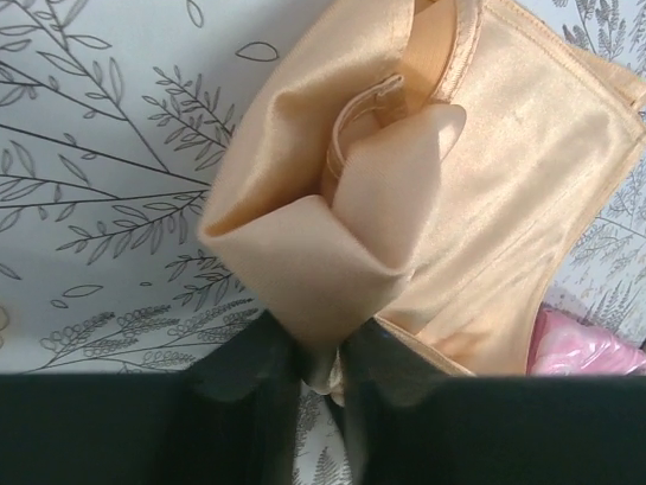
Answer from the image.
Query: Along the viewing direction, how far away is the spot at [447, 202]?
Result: The spot at [447, 202] sits about 0.189 m away.
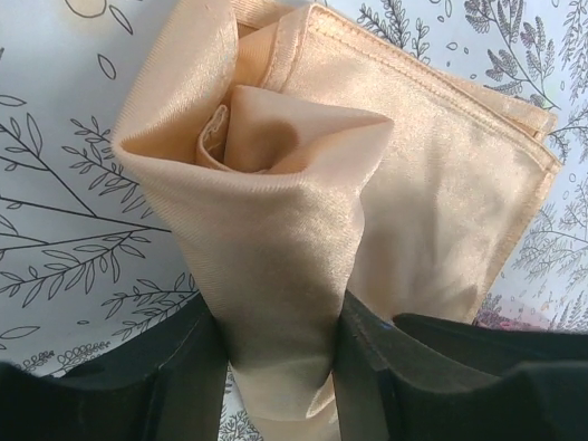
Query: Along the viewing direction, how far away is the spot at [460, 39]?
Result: The spot at [460, 39] sits about 0.166 m away.
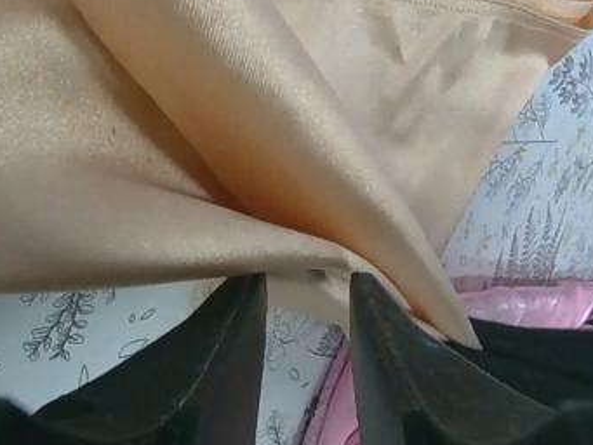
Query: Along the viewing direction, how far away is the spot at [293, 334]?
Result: The spot at [293, 334] sits about 0.237 m away.
